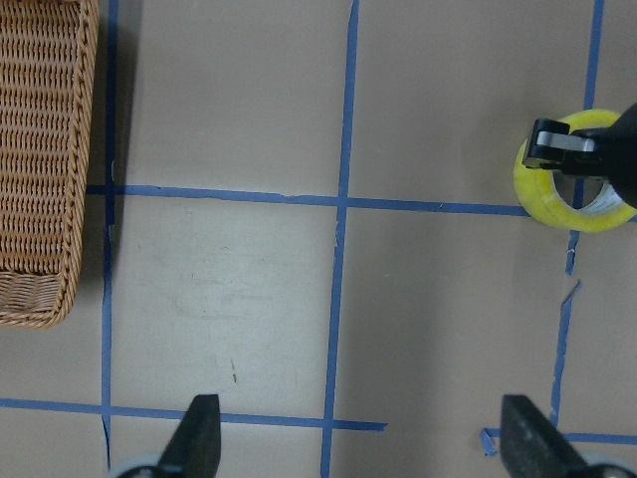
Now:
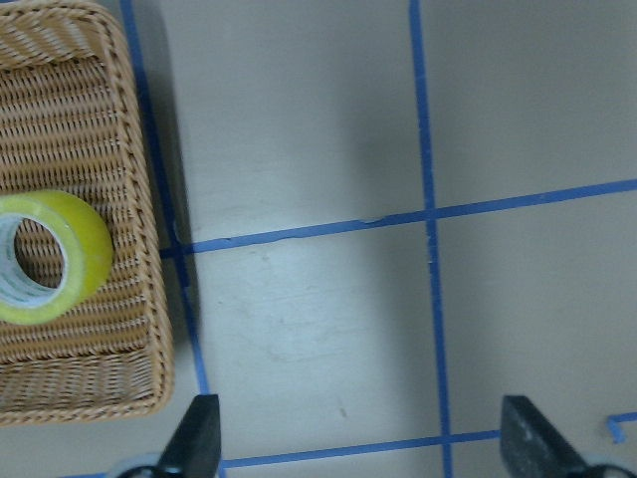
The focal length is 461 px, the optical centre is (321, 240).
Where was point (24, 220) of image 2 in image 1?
out of view
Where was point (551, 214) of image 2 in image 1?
[450, 222]
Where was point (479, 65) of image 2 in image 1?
[404, 78]
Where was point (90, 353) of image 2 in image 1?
[5, 268]
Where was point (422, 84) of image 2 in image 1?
[353, 85]
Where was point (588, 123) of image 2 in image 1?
[491, 148]
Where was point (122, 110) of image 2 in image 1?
[83, 44]
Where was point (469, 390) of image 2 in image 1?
[353, 377]
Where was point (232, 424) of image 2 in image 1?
[125, 369]
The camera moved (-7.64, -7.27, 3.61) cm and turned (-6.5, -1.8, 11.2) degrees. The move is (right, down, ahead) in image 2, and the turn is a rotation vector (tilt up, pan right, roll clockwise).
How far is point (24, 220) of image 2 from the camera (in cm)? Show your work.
Match in image 1: out of view, so can't triangulate
Depth by eye: about 42.5 cm
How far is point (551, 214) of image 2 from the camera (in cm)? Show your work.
Match in image 1: (450, 222)
Lens distortion: small
Corrected for the turn = (450, 222) rotated by (6.5, 1.8, -11.2) degrees = (456, 142)
Shift in x = 456 - 551 = -95 px
Pixels from centre = 456 - 321 = 135 px
Depth = (focal length * move right - pixels from centre * move ahead) / shift = (461 * (-7.64) - 135 * 3.61) / (-95) = (-3522.04 - 487.35) / (-95) = -4009.39 / (-95) = 42.2 cm
